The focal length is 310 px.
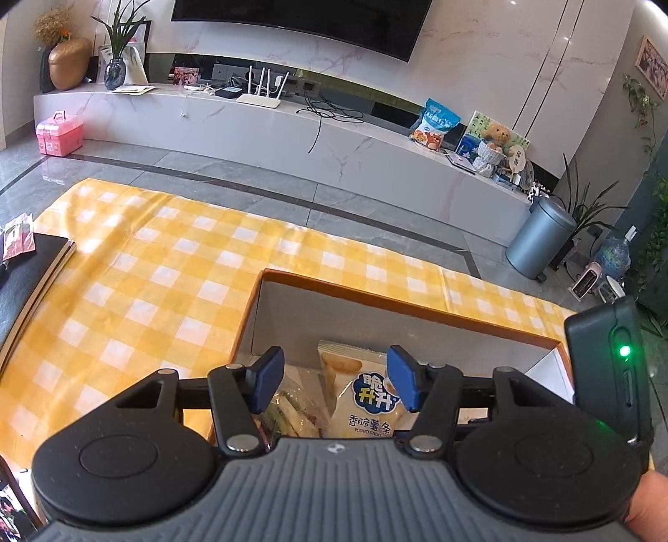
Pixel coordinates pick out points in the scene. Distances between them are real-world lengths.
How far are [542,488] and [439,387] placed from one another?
0.05 m

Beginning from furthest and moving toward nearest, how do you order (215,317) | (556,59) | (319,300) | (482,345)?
(556,59) > (215,317) > (482,345) > (319,300)

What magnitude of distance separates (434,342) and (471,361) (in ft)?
0.17

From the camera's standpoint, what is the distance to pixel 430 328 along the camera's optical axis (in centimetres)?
24.5

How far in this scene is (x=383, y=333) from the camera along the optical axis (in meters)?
0.25

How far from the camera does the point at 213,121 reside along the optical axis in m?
1.25

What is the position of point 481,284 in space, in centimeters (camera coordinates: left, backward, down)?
(-25.9, -50.6, 0.9)

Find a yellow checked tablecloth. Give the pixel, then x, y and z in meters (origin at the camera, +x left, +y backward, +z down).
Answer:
[138, 284], at (0.224, -0.306, 0.005)

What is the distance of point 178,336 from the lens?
28.1 cm

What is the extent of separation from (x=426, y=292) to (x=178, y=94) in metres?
1.48

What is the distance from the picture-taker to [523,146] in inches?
56.11

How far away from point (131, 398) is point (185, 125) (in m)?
1.58

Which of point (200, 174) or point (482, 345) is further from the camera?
point (200, 174)

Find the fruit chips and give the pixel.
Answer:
(292, 417)

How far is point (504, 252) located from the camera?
1.57 m

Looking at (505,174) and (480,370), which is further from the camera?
(505,174)

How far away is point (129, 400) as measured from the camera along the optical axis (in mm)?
71

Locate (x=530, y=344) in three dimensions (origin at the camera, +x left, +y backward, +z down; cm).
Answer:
(-19.0, -25.5, 6.3)

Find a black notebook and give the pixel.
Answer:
[25,271]

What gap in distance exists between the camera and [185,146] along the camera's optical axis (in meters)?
1.34

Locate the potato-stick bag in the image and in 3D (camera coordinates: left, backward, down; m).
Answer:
(368,395), at (-0.027, -0.236, 0.093)
